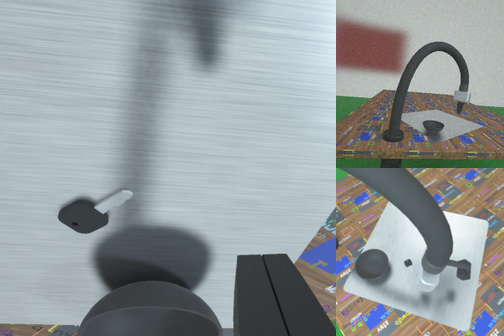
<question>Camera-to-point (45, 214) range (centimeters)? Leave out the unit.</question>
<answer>20.0</answer>
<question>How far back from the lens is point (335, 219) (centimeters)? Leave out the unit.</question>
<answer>20.8</answer>
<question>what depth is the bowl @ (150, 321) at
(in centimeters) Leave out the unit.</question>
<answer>29.7</answer>
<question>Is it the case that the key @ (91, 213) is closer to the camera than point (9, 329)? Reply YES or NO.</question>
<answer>YES</answer>
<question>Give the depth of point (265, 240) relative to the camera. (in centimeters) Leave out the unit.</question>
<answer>22.4</answer>
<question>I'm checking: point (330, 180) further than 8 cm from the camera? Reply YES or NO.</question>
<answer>YES</answer>
